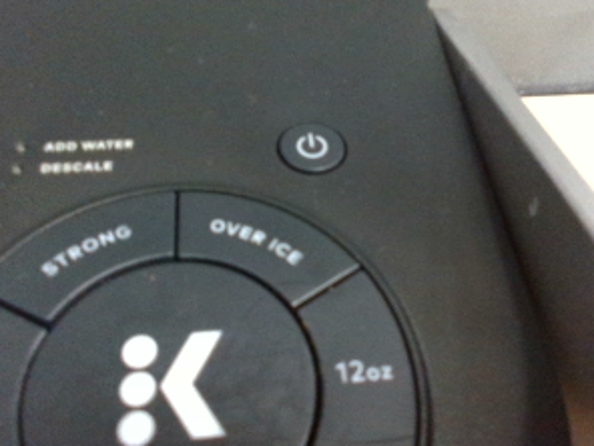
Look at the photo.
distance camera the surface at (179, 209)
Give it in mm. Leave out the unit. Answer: 103
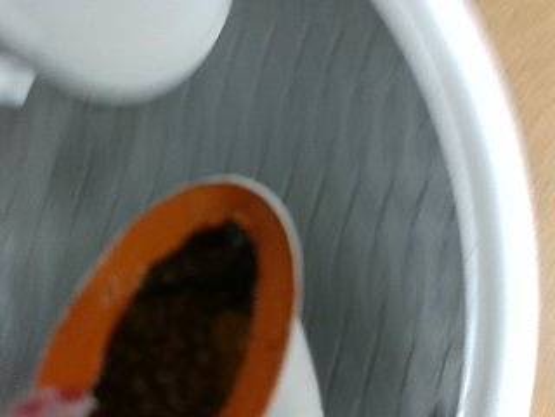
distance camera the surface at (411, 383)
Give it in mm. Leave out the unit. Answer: 151
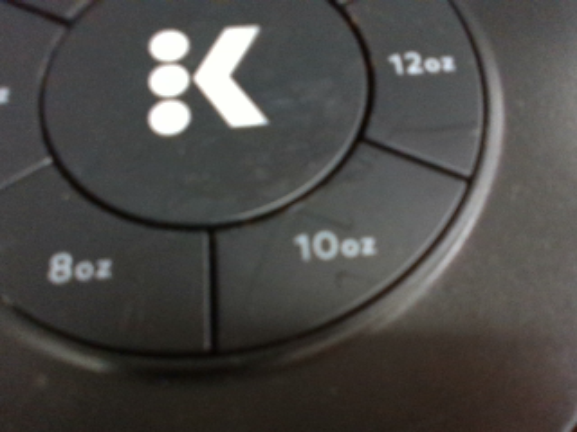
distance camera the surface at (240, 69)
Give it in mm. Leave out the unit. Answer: 70
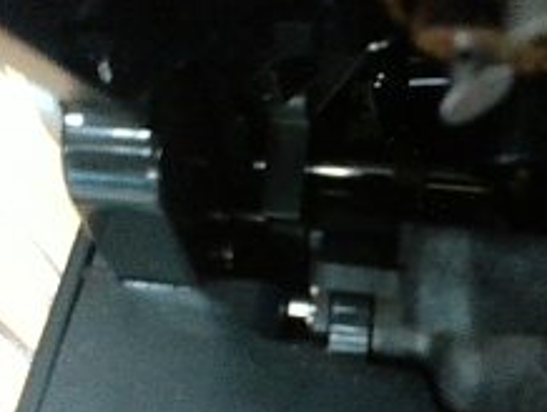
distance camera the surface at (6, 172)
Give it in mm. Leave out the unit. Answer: 145
